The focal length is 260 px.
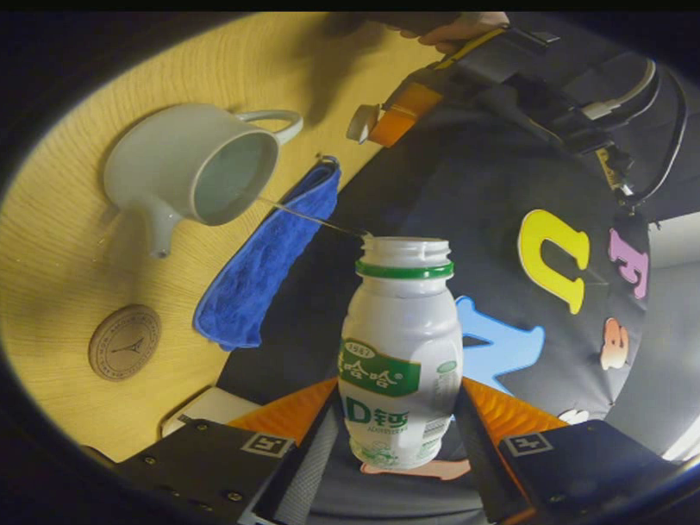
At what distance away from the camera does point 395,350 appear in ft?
0.304

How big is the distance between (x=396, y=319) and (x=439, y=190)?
53.9 cm

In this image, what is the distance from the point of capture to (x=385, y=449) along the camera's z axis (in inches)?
4.01

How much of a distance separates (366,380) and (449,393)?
0.134ft

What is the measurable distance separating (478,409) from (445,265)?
2.96 inches

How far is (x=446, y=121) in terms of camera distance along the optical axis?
1.954 feet

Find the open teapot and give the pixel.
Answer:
[196,173]

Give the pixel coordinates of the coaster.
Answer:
(124, 342)

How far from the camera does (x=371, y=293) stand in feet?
0.339

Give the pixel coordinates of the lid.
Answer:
(362, 122)

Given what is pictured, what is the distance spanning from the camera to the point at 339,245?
1.720 ft

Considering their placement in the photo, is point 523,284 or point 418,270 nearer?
point 418,270

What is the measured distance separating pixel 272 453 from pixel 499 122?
941 mm

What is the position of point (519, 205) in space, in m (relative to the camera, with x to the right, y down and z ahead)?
(0.420, -0.184, 0.545)

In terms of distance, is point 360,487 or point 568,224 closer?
point 360,487

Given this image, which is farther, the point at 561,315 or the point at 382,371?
the point at 561,315

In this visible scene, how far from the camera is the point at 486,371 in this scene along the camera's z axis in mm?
467

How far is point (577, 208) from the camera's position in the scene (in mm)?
535

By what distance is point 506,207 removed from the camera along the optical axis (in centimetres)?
54.7

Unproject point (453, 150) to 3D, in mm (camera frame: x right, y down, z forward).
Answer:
(251, -342, 575)
